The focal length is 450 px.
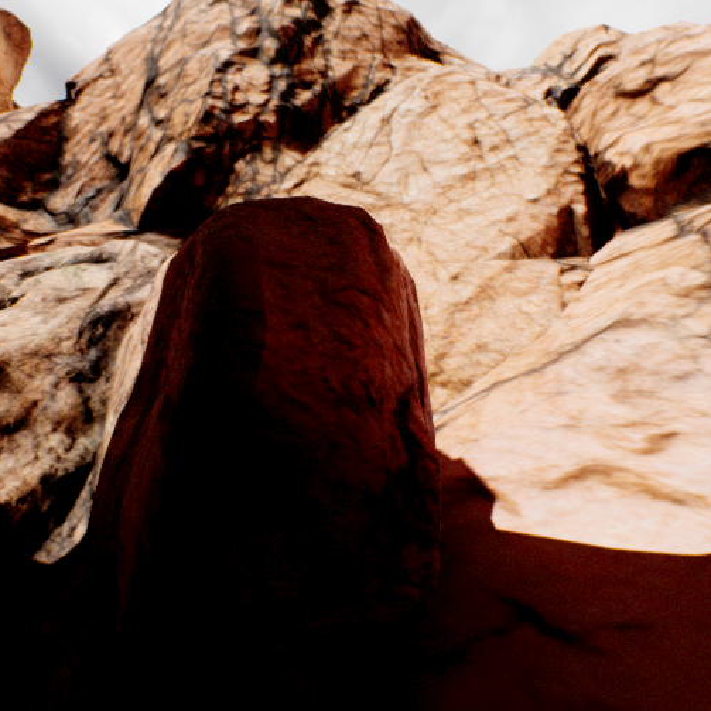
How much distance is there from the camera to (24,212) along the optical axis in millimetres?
17680

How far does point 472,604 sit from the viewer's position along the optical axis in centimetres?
360

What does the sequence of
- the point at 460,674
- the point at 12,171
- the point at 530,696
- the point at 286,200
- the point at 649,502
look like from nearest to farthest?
the point at 530,696
the point at 460,674
the point at 286,200
the point at 649,502
the point at 12,171

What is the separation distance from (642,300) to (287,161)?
12372mm

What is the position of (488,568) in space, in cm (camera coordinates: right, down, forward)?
(107, 174, 393)

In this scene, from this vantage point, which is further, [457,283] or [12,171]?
[12,171]

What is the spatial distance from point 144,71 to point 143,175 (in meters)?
7.35

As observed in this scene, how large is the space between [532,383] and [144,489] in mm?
7144

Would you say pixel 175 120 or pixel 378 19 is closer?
pixel 175 120

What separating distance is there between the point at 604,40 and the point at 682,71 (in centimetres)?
714

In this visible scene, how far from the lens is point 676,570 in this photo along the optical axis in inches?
141

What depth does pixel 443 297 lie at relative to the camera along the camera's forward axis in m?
11.2

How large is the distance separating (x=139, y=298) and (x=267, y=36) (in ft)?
58.6

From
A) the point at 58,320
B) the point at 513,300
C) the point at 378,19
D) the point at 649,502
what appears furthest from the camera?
the point at 378,19

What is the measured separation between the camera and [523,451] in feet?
19.0

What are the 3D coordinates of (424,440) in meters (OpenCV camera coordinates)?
(0.37, 0.45, 2.54)

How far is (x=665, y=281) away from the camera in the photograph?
29.8 feet

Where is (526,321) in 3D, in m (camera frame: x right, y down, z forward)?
(3.85, -0.81, 10.59)

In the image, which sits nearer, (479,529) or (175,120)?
(479,529)

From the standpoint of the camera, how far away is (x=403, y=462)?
7.82ft

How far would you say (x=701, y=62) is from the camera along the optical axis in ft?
51.2

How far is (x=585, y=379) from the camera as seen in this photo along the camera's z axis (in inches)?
303

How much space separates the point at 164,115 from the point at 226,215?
1767 cm
